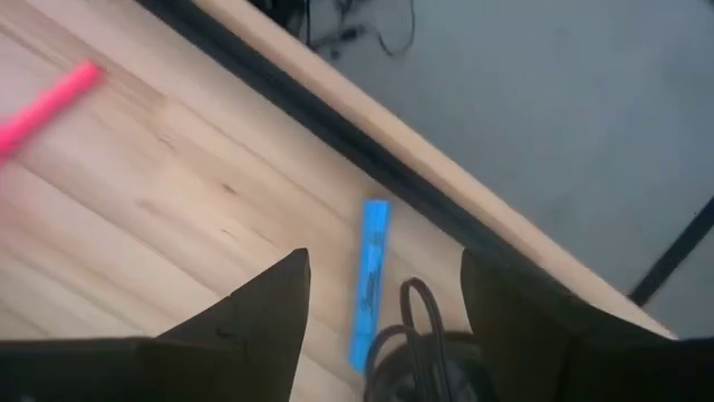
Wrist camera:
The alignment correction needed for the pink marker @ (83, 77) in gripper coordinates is 0.18 m left and 0.05 m up.
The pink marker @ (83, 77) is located 0.24 m from the end effector's fingertips.
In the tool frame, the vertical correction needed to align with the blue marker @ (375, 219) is 0.04 m down.
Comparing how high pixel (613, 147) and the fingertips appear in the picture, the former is higher.
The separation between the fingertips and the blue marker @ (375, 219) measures 0.13 m.
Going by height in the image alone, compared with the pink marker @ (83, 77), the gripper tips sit lower.
